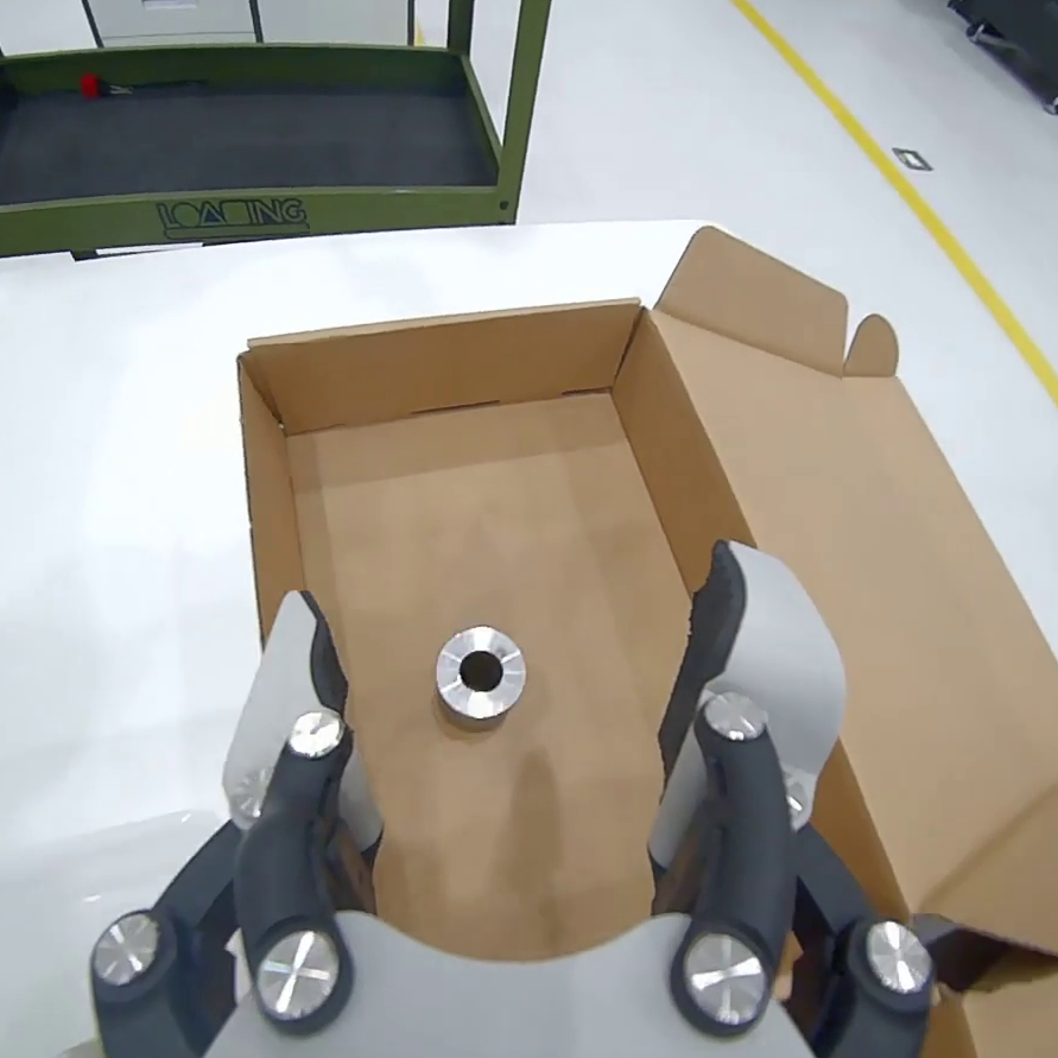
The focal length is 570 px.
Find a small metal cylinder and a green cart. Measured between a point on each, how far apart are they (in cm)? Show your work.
Small metal cylinder: pixel (480, 667), depth ≈ 24.6 cm
Green cart: pixel (89, 150), depth ≈ 66.5 cm
Offset across the image ≈ 79.4 cm
Depth offset = 66.5 - 24.6 = 41.9 cm
Distance = √(offset across the image² + depth offset²) = √(79.4² + 41.9²) = 89.8 cm
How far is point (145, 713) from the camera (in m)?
0.267
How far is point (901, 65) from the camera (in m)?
2.120
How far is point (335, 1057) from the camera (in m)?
0.052
